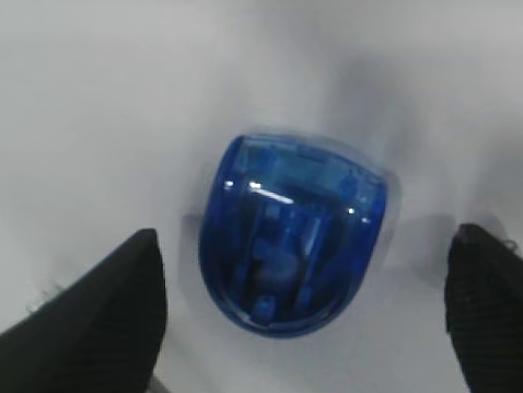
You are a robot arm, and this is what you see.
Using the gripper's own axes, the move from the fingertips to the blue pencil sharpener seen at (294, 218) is 0 centimetres left, 1 centimetre up and 1 centimetre back.
